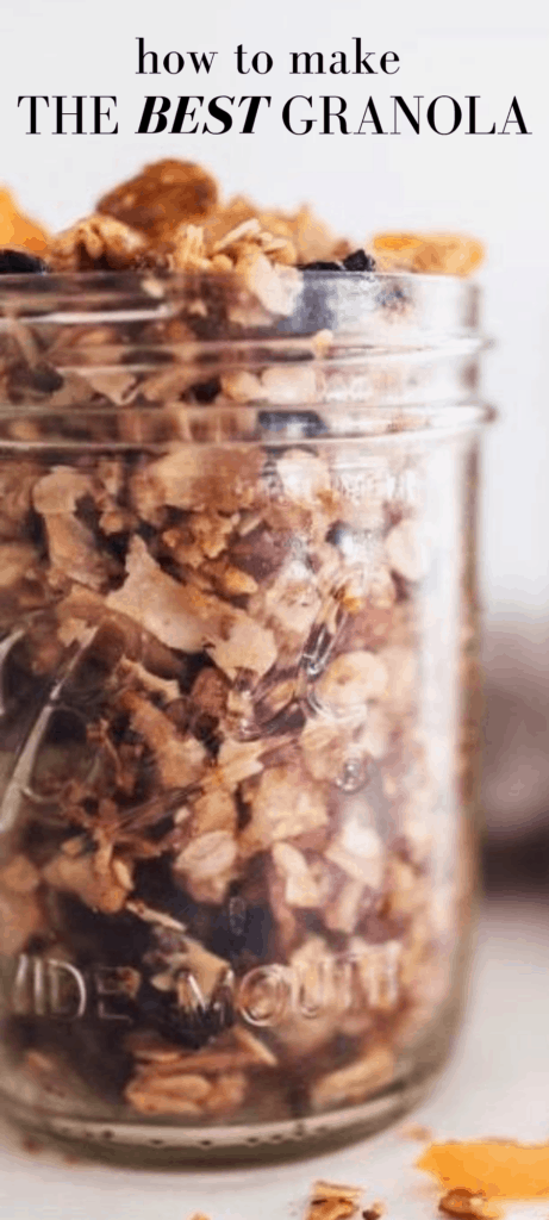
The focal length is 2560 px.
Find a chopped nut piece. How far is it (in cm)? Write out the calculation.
Location: (161, 198)
Edge pixels: (98, 211), (214, 185)
Span in pixels = √((214 − 98)² + (211 − 185)²) = 119 px
Physical span ≈ 1.7 cm
Depth = focal length × physical span / span in pixels = 2560 × 1.7 / 119 = 36.6 cm
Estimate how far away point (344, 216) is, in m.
0.414
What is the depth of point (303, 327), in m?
0.312
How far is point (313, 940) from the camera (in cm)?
32.3
